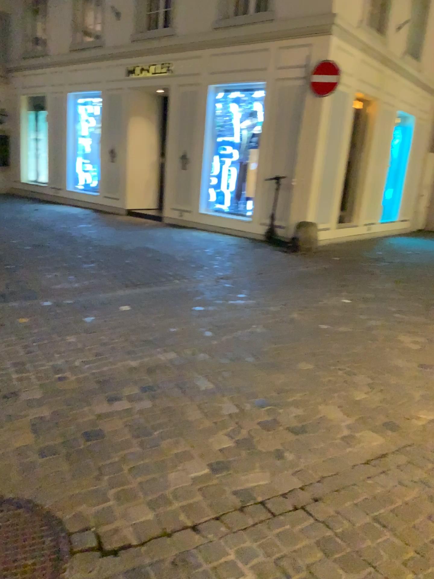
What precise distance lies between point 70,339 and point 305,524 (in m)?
2.24

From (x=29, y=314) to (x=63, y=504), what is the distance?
2.39m

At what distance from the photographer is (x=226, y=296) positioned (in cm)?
496

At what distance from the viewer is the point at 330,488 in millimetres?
2111

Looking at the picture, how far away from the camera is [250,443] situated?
2408 mm

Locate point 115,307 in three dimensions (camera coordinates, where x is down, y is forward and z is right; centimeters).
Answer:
(22, 435, -91)

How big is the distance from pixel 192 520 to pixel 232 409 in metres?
0.89

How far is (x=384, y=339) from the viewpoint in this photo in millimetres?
4031

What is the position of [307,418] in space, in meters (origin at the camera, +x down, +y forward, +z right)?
(0.75, 2.68, 0.51)

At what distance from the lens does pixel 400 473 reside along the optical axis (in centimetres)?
227

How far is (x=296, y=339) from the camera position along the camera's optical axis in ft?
12.7

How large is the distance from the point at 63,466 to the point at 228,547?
83 cm

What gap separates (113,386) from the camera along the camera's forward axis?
2850 millimetres

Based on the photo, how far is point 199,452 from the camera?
2.30 metres

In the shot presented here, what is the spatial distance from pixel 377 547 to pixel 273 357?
178cm

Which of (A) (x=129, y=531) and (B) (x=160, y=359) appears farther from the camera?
(B) (x=160, y=359)

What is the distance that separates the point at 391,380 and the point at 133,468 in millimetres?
1940

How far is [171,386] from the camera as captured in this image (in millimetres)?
2926

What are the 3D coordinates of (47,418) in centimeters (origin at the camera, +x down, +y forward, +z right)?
(69, 246, -87)
